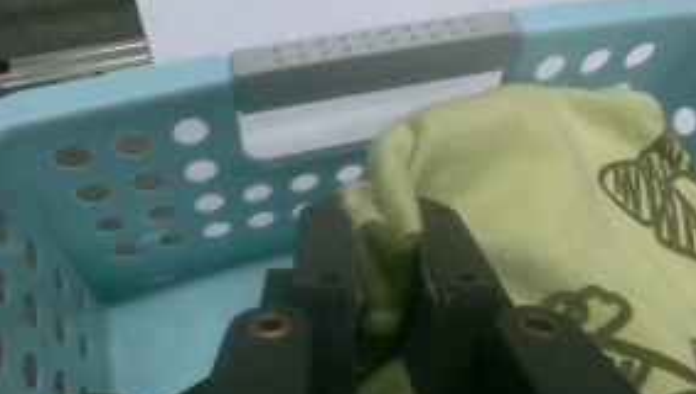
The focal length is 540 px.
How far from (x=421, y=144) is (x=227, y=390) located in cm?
8.3

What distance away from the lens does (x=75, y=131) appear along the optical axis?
12.6 centimetres

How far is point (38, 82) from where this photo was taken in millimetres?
1046

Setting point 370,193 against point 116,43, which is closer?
point 370,193

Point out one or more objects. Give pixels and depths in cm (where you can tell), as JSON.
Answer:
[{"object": "basket", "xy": [47, 185], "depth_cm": 13.3}, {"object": "garment", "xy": [564, 198]}]

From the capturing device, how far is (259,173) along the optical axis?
16.2cm

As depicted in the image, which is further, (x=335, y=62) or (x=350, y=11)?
(x=350, y=11)

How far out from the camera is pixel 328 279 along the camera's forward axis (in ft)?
0.264

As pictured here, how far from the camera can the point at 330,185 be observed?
0.176m

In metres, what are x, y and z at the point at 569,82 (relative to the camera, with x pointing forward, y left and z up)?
(0.170, -0.069, 0.036)

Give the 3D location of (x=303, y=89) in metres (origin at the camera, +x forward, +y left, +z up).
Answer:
(0.142, 0.012, 0.028)

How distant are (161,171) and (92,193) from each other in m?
0.019

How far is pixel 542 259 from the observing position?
109 millimetres

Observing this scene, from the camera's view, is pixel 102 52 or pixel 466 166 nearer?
pixel 466 166

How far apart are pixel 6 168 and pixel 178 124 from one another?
4.2 centimetres

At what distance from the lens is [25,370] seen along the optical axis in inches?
4.51

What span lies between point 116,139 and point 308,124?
0.351ft

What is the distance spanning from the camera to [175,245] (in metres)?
0.172
